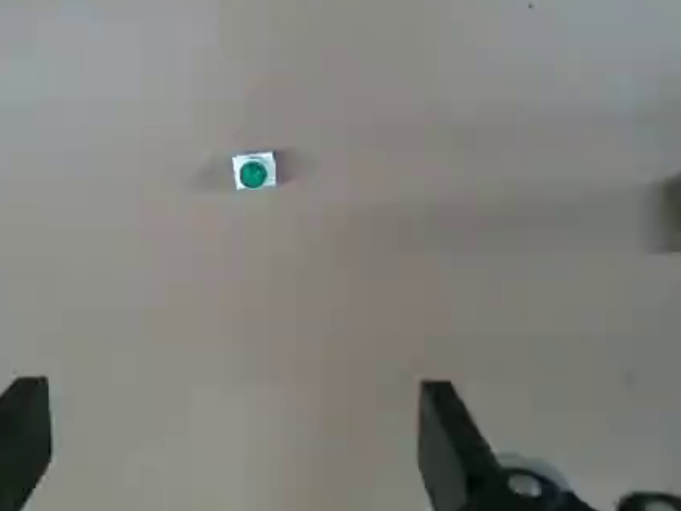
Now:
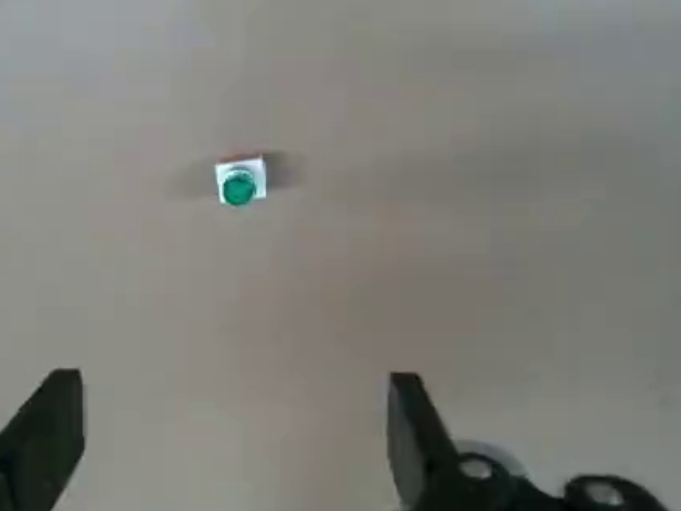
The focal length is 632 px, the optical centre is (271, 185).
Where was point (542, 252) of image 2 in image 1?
[515, 240]
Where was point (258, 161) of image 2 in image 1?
[269, 155]
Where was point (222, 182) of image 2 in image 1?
[239, 168]
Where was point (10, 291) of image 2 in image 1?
[48, 271]
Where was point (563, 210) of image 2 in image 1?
[532, 203]
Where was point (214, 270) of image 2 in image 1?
[229, 253]
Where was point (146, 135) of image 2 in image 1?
[173, 134]
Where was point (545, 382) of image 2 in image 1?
[522, 360]
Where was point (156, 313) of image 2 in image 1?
[176, 293]
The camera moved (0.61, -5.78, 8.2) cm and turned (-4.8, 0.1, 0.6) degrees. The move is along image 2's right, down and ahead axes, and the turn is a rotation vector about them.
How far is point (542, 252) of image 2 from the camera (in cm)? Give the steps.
In image 1: (515, 240)
Lens distortion: small
Corrected for the turn = (515, 240) rotated by (4.8, -0.1, -0.6) degrees = (513, 184)
Disparity in y = 184 - 252 = -68 px
Pixels from centre = 184 - 185 = -1 px
Depth = (focal length × move down - pixels from centre × move ahead) / disparity = (632 × (-5.78) - (-1) × 8.2) / (-68) = (-3652.96 - (-8.2)) / (-68) = -3644.76 / (-68) = 53.6 cm
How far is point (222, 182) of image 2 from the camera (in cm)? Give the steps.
In image 1: (239, 168)
Lens distortion: small
Corrected for the turn = (239, 168) rotated by (4.8, -0.1, -0.6) degrees = (237, 115)
Disparity in y = 115 - 182 = -67 px
Pixels from centre = 115 - 185 = -70 px
Depth = (focal length × move down - pixels from centre × move ahead) / disparity = (632 × (-5.78) - (-70) × 8.2) / (-67) = (-3652.96 - (-574)) / (-67) = -3078.96 / (-67) = 46.0 cm
